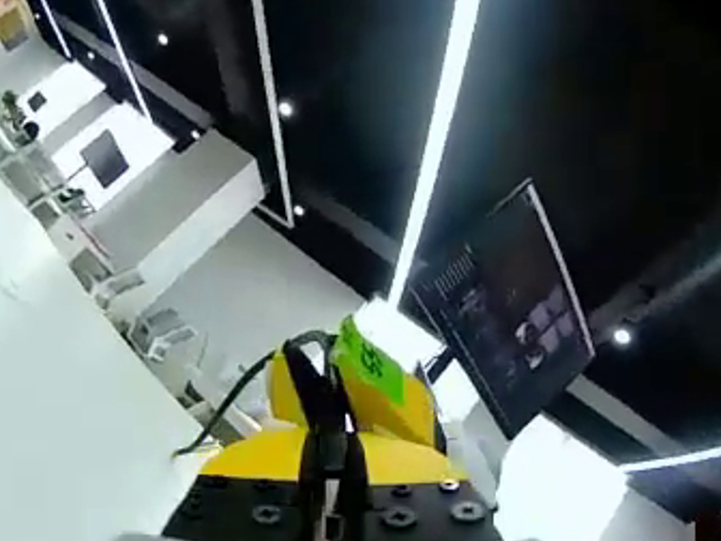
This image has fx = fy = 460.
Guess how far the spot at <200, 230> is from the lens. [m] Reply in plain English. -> Somewhere near 4.38m.
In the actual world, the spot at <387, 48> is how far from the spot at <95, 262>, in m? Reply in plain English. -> The distance is about 2.68m.
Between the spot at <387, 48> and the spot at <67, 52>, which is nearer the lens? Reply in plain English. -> The spot at <387, 48> is closest.
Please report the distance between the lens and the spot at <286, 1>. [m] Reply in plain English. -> Close to 2.87m.
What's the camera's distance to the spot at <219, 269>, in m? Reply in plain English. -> That's 5.47m.
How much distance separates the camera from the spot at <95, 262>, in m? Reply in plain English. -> Roughly 3.07m from the viewpoint.
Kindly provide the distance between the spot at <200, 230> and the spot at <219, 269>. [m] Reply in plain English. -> Around 1.16m.
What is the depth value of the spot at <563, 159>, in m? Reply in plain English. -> Approximately 2.54m.
